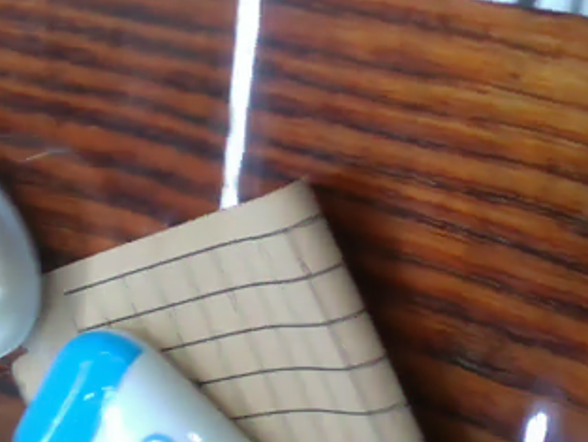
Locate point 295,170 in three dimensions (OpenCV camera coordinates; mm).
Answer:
(1, -22, 371)

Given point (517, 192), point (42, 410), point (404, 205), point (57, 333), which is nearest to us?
point (517, 192)

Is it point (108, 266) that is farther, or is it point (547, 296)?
point (108, 266)

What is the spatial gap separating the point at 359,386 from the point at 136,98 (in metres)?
0.168

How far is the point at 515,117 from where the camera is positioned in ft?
1.031

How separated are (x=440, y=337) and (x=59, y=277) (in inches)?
8.27

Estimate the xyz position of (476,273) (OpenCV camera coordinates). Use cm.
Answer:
(7.4, 2.1, 34.0)

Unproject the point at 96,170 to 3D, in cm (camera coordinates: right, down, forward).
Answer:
(-9.6, -2.5, 43.0)

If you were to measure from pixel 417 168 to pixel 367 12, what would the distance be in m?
0.064

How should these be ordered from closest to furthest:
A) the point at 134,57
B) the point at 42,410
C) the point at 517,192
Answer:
the point at 517,192 < the point at 134,57 < the point at 42,410

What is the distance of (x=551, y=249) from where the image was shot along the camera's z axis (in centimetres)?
32.0

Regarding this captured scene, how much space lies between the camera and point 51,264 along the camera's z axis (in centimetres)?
46.4

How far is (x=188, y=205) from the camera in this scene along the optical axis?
0.407 meters

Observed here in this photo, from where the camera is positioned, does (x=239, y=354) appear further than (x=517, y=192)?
Yes

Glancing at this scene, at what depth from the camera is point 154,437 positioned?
39.6 centimetres

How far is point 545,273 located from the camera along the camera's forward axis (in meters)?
0.324

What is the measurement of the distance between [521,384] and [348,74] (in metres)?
0.146

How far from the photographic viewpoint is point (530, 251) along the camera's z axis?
32.5 centimetres

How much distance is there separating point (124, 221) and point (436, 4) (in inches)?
7.64

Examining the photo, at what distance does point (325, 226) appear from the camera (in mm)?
352

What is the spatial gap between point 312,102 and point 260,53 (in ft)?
0.102

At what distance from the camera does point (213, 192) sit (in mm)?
397

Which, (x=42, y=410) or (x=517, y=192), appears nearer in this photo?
(x=517, y=192)
